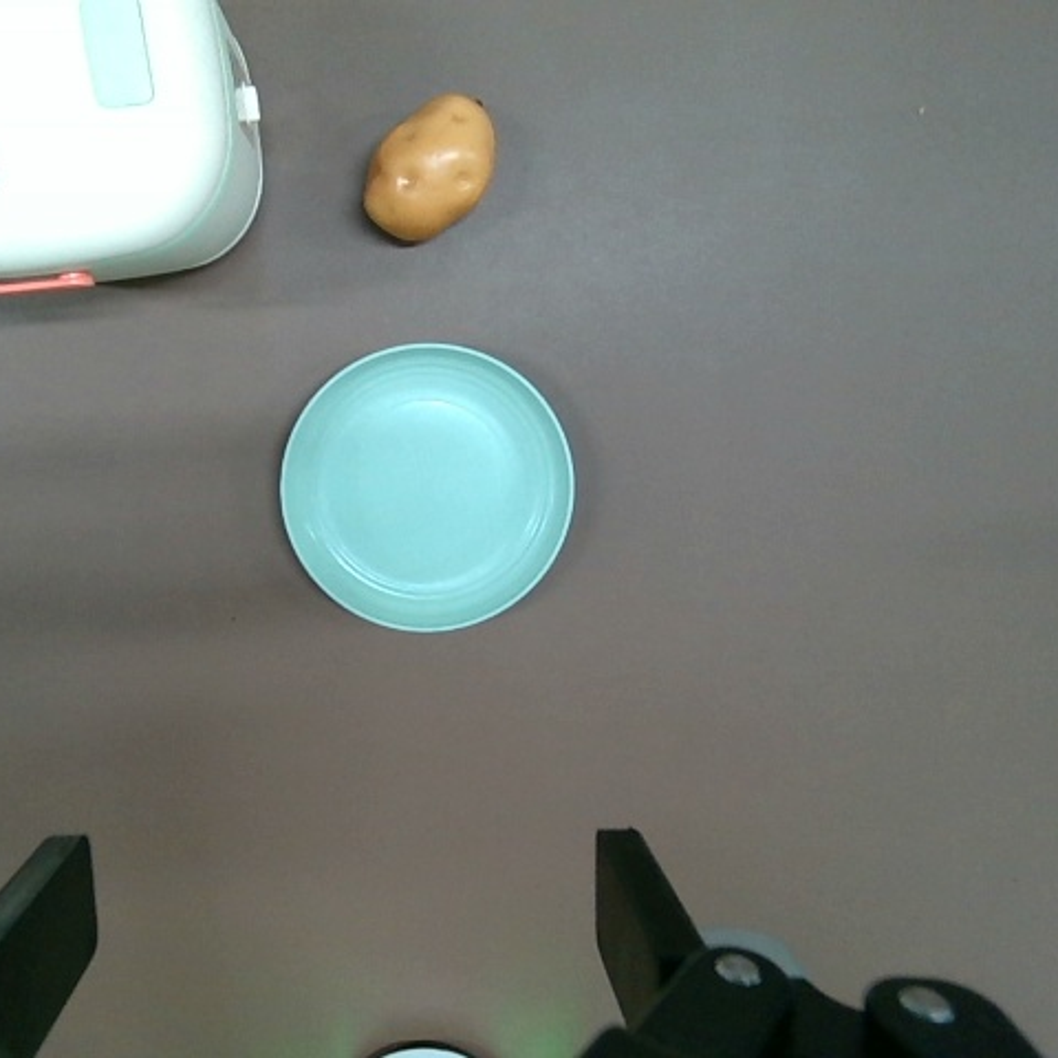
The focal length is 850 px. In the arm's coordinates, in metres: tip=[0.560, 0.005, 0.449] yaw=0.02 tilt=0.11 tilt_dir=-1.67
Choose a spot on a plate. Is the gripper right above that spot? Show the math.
Plate: pixel (428, 463)
Where the gripper would land: (402, 457)
Gap right in the picture ~ 0.018 m
Gap up in the picture ~ -0.004 m
Picture right, in the arm's axes = (cos(yaw), sin(yaw)) = (cos(0.02), sin(0.02)) = (1.000, 0.020)
Picture up, in the arm's axes = (-sin(yaw), cos(yaw)) = (-0.020, 1.000)
Move = gap right * picture right + gap up * picture up = 0.018 * (1.000, 0.020) + (-0.004) * (-0.020, 1.000) = (0.018, -0.004) m
Goal = tip + move = (0.560, 0.005) + (0.018, -0.004) = (0.578, 0.001) m
Length of the move = sqrt(0.018**2 + (-0.004)**2) = 0.018 m
Lined up (within 0.02 m)? 0.018 < 0.02, so yes
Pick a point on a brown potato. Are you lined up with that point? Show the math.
Brown potato: pixel (433, 166)
Where the gripper would land: (402, 457)
Gap right in the picture ~ 0.024 m
Gap up in the picture ~ 0.181 m
Picture right, in the arm's axes = (cos(yaw), sin(yaw)) = (cos(0.02), sin(0.02)) = (1.000, 0.020)
Picture up, in the arm's axes = (-sin(yaw), cos(yaw)) = (-0.020, 1.000)
Move = gap right * picture right + gap up * picture up = 0.024 * (1.000, 0.020) + 0.181 * (-0.020, 1.000) = (0.020, 0.181) m
Goal = tip + move = (0.560, 0.005) + (0.020, 0.181) = (0.580, 0.186) m
Length of the move = sqrt(0.020**2 + 0.181**2) = 0.182 m
Lined up (within 0.02 m)? 0.182 >= 0.02, so no
